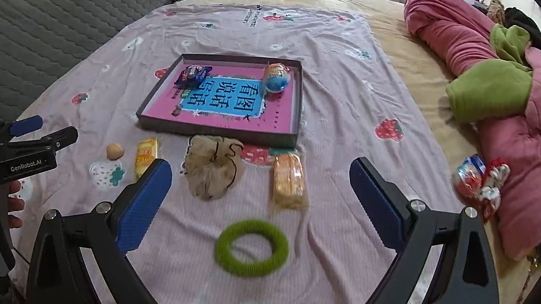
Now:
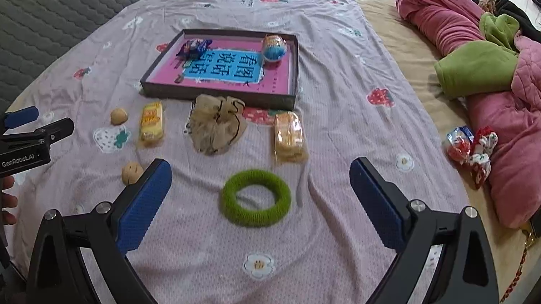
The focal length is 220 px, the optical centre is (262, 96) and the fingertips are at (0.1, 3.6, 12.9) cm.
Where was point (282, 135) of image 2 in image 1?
[281, 183]
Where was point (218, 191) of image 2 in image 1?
[213, 240]
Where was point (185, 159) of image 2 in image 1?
[180, 202]
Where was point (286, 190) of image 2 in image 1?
[283, 242]
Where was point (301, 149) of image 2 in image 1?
[301, 197]
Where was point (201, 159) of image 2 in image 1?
[196, 204]
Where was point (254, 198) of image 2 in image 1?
[250, 248]
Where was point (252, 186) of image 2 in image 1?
[249, 236]
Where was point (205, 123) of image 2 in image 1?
[201, 166]
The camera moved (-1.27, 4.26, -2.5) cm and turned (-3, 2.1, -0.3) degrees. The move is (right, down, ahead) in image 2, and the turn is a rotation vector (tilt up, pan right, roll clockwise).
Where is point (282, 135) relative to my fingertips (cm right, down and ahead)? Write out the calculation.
Same point in image 1: (281, 183)
Lens distortion: too large to triangulate
Depth by eye ≈ 29.7 cm
Right of the camera = (x - centre x) * depth / focal length = (282 - 262) * 29.7 / 220 = 2.7 cm
Down from the camera = (y - centre y) * depth / focal length = (135 - 96) * 29.7 / 220 = 5.3 cm
Offset = (right, down, depth) - fingertips = (2.7, 5.3, 29.7) - (0.1, 3.6, 12.9) = (2.6, 1.7, 16.8) cm
Would closing now pinch that exact spot? no
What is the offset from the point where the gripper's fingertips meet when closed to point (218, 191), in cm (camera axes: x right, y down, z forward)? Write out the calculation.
Same point in image 1: (213, 240)
Lens distortion: too large to triangulate
Depth by eye ≈ 24.9 cm
Right of the camera ≈ -5.4 cm
Down from the camera ≈ 11.6 cm
Offset = (right, down, depth) - fingertips = (-5.4, 11.6, 24.9) - (0.1, 3.6, 12.9) = (-5.5, 8.0, 12.0) cm
Would closing now pinch that exact spot? no
